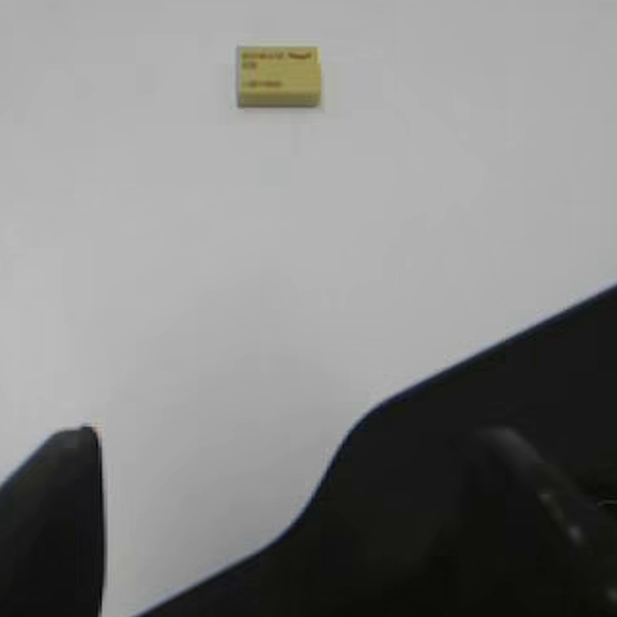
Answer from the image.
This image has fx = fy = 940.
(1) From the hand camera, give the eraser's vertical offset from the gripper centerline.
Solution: Up: 4 mm.
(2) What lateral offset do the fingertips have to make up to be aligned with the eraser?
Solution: Right: 4 mm.
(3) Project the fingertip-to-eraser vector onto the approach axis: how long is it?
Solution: Approximately 254 mm.
